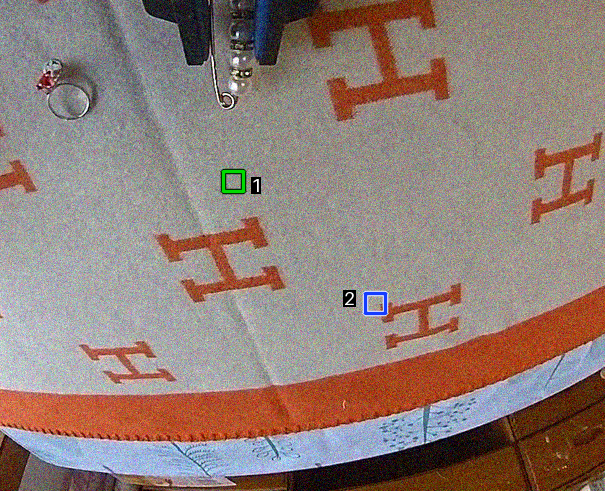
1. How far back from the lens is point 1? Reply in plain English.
Point 1 is at a depth of 15.6 centimetres.
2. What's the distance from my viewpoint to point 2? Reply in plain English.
The camera is separated from point 2 by 21.0 centimetres.
